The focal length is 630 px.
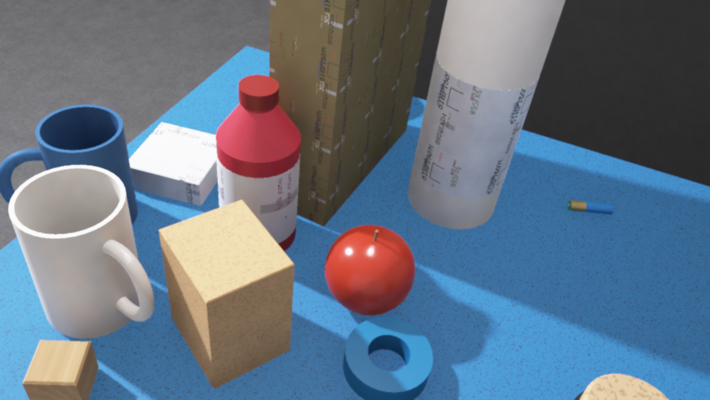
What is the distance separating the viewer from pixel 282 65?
496 millimetres

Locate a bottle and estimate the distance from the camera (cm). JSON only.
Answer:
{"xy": [261, 158], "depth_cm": 47.4}

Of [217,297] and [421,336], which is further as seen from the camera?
[421,336]

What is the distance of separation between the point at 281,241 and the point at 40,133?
0.692ft

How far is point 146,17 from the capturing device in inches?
104.28

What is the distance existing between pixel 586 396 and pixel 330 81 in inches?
11.11

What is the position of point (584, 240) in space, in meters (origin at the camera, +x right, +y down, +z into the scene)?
(0.222, 0.039, 0.606)

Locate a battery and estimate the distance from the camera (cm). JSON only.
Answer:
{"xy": [590, 207], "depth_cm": 63.1}

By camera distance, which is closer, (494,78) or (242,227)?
(242,227)

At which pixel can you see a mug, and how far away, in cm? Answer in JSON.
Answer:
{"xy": [85, 258], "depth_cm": 41.7}

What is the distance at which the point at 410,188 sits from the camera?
0.619m

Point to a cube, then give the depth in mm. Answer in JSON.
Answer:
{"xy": [61, 371], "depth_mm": 411}

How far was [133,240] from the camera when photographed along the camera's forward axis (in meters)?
0.461

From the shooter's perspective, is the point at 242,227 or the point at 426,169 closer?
the point at 242,227

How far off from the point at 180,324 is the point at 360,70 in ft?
0.804

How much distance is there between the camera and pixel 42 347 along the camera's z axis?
422mm

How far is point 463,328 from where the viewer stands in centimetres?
51.2

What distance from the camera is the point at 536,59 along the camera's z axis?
1.604 ft

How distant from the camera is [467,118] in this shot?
1.702 feet

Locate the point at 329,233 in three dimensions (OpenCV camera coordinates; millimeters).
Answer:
(-24, 31, 578)

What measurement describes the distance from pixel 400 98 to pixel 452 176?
12.5 cm
